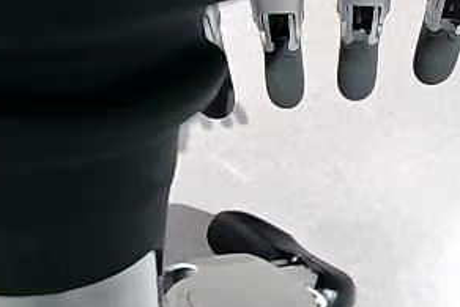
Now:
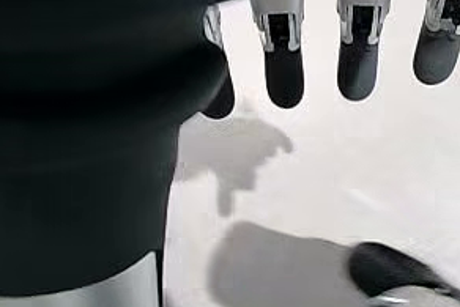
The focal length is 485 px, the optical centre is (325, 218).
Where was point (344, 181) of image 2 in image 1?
[214, 148]
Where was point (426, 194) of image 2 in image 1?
[295, 165]
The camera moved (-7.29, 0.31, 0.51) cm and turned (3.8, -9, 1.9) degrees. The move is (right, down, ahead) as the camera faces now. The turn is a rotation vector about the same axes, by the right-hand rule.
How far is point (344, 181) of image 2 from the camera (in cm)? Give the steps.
In image 1: (214, 148)
Lens distortion: small
Without the rotation = (214, 148) rotated by (-3.8, 9, -1.9) degrees = (291, 184)
Shift in x = 291 - 344 = -53 px
Pixels from centre = 291 - 325 = -34 px
Depth = (focal length * move right - pixels from centre * move ahead) / shift = (485 * (-7.29) - (-34) * 0.51) / (-53) = (-3535.65 - (-17.34)) / (-53) = -3518.31 / (-53) = 66.4 cm
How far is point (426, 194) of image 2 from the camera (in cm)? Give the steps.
In image 1: (295, 165)
Lens distortion: small
Without the rotation = (295, 165) rotated by (-3.8, 9, -1.9) degrees = (370, 197)
Shift in x = 370 - 426 = -56 px
Pixels from centre = 370 - 325 = 45 px
Depth = (focal length * move right - pixels from centre * move ahead) / shift = (485 * (-7.29) - 45 * 0.51) / (-56) = (-3535.65 - 22.95) / (-56) = -3558.6 / (-56) = 63.5 cm
